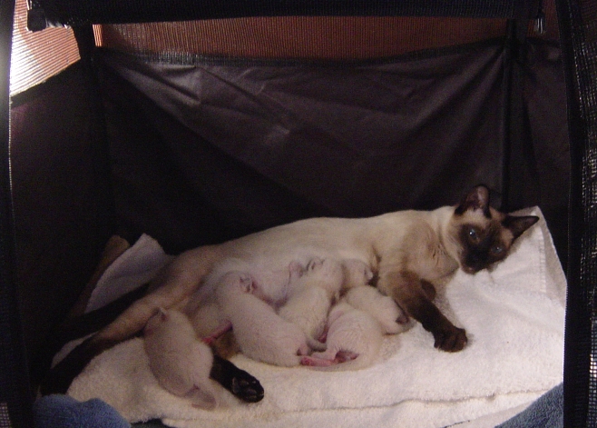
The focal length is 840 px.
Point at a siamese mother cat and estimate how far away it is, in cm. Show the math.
Position in the image: (365, 240)
Opposite edges: (56, 367), (535, 222)
Span in pixels = √((535 - 56)² + (367 - 222)²) = 500 px
True span ≈ 64.0 cm
Depth = focal length · true span / span in pixels = 840 · 64.0 / 500 = 107.5 cm
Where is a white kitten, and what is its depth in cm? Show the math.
Position in the image: (259, 323)
Opposite edges: (220, 280), (297, 364)
Span in pixels = √((297 - 220)² + (364 - 280)²) = 114 px
True span ≈ 12.7 cm
Depth = focal length · true span / span in pixels = 840 · 12.7 / 114 = 93.6 cm
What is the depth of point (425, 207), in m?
1.151
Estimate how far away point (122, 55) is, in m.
1.055
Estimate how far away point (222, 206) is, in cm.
112.8
